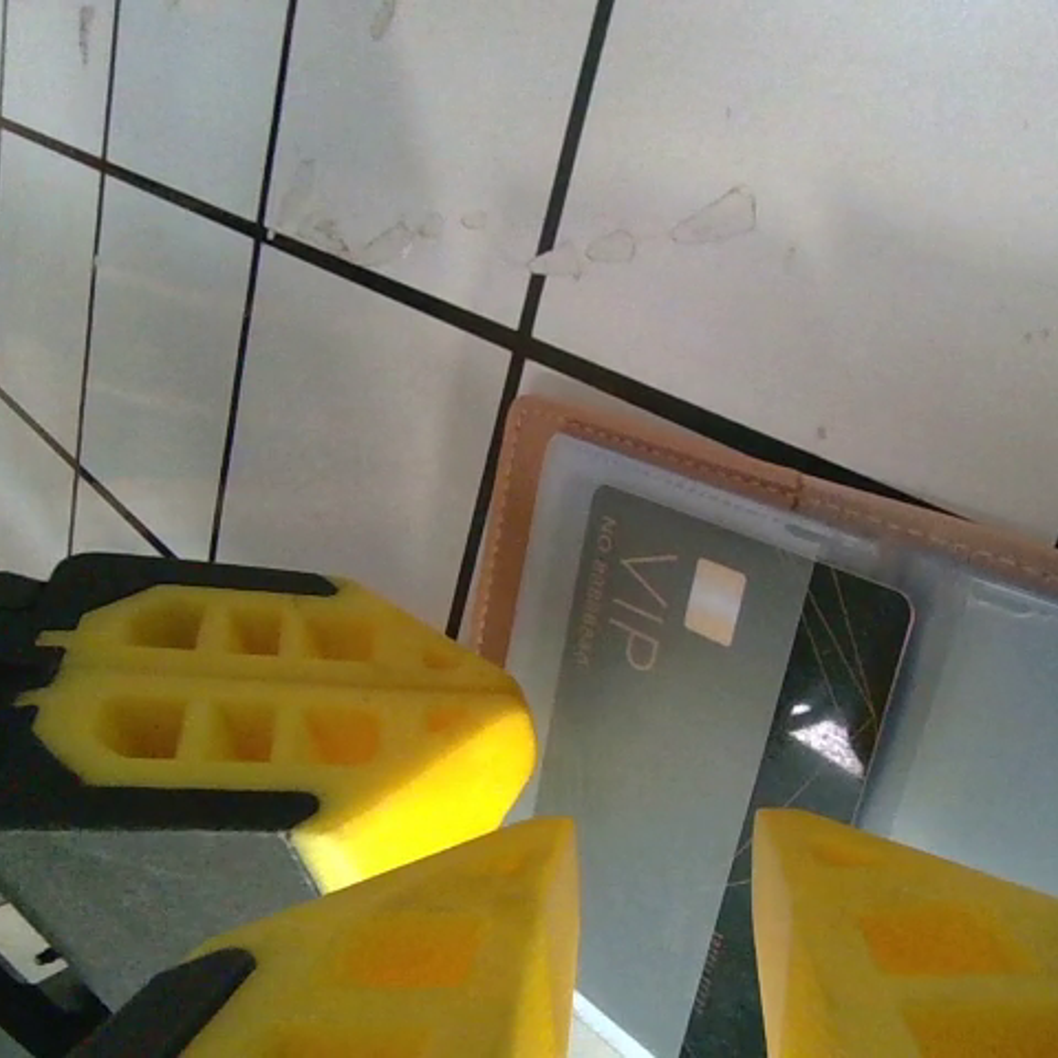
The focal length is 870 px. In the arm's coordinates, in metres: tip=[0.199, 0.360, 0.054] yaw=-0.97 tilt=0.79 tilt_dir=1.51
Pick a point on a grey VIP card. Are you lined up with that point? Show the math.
Grey VIP card: at (677, 684)
Where the gripper would land if lowered straight down: (813, 785)
Gap right in the picture ≈ -0.024 m
Gap up in the picture ≈ 0.011 m
Picture right, in the arm's axes = (cos(yaw), sin(yaw)) = (cos(-0.97), sin(-0.97)) = (0.565, -0.825)
Picture up, in the arm's axes = (-sin(yaw), cos(yaw)) = (0.825, 0.565)
Move = gap right × picture right + gap up × picture up = -0.024 × (0.565, -0.825) + 0.011 × (0.825, 0.565) = (-0.004, 0.026) m
Target = tip + move = (0.199, 0.360) + (-0.004, 0.026) = (0.195, 0.386) m
Length of the move = √((-0.004)² + 0.026²) = 0.026 m
Lined up (within 0.02 m)? 0.026 ≥ 0.02, so no
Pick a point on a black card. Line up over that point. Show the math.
Black card: at (838, 660)
Where the gripper would land if lowered straight down: (813, 785)
Gap right in the picture ≈ 0.003 m
Gap up in the picture ≈ 0.017 m
Picture right, in the arm's axes = (cos(yaw), sin(yaw)) = (cos(-0.97), sin(-0.97)) = (0.565, -0.825)
Picture up, in the arm's axes = (-sin(yaw), cos(yaw)) = (0.825, 0.565)
Move = gap right × picture right + gap up × picture up = 0.003 × (0.565, -0.825) + 0.017 × (0.825, 0.565) = (0.016, 0.007) m
Target = tip + move = (0.199, 0.360) + (0.016, 0.007) = (0.215, 0.367) m
Length of the move = √(0.016² + 0.007²) = 0.017 m
Lined up to begin with (within 0.02 m)? 0.017 < 0.02, so yes
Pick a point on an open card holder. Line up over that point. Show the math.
Open card holder: at (519, 497)
Where the gripper would land if lowered straight down: (813, 785)
Gap right in the picture ≈ -0.058 m
Gap up in the picture ≈ 0.041 m
Picture right, in the arm's axes = (cos(yaw), sin(yaw)) = (cos(-0.97), sin(-0.97)) = (0.565, -0.825)
Picture up, in the arm's axes = (-sin(yaw), cos(yaw)) = (0.825, 0.565)
Move = gap right × picture right + gap up × picture up = -0.058 × (0.565, -0.825) + 0.041 × (0.825, 0.565) = (0.001, 0.071) m
Target = tip + move = (0.199, 0.360) + (0.001, 0.071) = (0.200, 0.431) m
Length of the move = √(0.001² + 0.071²) = 0.071 m
Lined up to begin with (within 0.02 m)? 0.071 ≥ 0.02, so no
